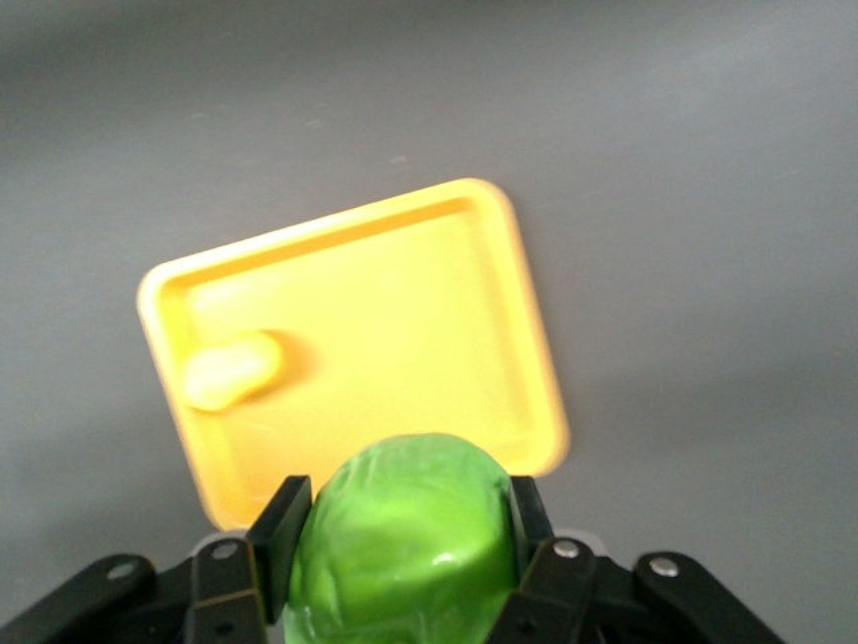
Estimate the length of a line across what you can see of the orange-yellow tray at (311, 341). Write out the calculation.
Real span ≈ 33.2 cm
Edge pixels: (174, 415), (538, 316)
Apparent span = √((538 - 174)² + (415 - 316)²) = 377 px
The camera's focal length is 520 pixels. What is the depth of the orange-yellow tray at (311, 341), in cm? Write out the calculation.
Depth = focal length × real span / apparent span = 520 × 33.2 / 377 = 45.8 cm
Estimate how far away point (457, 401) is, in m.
0.47
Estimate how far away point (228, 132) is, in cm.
45.3
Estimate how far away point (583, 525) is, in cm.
48.2
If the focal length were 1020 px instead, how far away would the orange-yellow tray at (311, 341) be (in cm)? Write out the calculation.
Depth = focal length × real span / apparent span = 1020 × 33.2 / 377 = 89.8 cm
